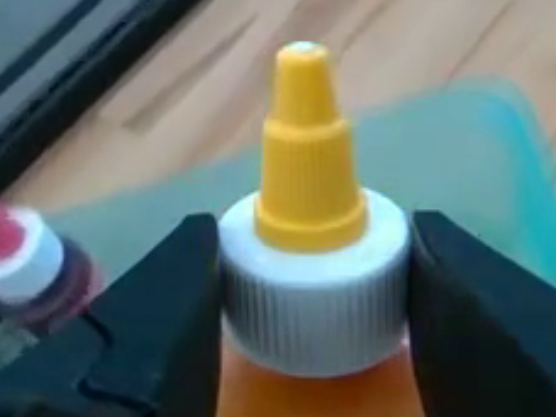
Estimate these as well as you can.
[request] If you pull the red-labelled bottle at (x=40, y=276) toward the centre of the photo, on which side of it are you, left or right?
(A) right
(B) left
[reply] A
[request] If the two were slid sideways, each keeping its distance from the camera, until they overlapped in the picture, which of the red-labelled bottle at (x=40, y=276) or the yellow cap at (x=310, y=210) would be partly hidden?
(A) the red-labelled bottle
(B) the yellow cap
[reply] A
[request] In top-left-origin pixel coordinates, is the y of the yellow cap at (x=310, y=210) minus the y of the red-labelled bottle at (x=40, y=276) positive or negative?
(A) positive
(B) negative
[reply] B
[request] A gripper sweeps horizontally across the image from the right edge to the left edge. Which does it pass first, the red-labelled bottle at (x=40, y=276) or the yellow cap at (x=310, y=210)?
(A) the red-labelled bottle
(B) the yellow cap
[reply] B
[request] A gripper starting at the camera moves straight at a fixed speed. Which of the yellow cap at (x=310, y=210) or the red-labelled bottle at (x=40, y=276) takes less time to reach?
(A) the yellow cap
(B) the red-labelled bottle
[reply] A
